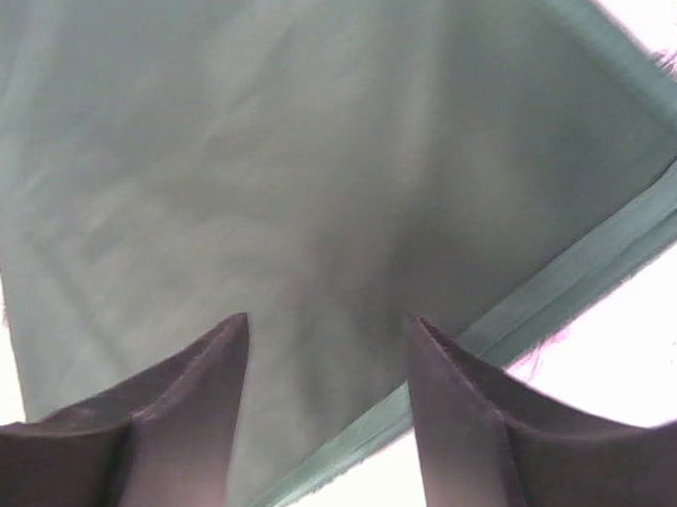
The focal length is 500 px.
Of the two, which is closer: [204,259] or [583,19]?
[583,19]

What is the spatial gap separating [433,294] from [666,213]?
6.7 centimetres

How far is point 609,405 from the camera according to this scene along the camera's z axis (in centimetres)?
14.1

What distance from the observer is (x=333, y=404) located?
0.189 m

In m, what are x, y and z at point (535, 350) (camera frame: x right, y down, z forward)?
(0.059, 0.029, 0.148)

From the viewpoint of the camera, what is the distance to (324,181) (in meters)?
0.173

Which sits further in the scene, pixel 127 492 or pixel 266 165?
pixel 266 165

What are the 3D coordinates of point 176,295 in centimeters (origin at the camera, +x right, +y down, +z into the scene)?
(-7.3, 1.9, 22.1)

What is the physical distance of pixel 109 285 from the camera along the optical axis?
0.244 meters

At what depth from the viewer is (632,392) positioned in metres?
0.137

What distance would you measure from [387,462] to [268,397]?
0.184 feet

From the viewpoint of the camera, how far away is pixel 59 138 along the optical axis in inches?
9.54

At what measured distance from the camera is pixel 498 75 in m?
0.139

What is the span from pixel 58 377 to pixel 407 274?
9.19 inches

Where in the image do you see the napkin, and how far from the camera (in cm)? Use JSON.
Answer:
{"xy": [305, 180], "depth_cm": 17.6}

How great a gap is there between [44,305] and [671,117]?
301mm

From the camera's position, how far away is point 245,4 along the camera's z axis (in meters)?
0.175

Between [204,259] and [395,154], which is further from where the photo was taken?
[204,259]
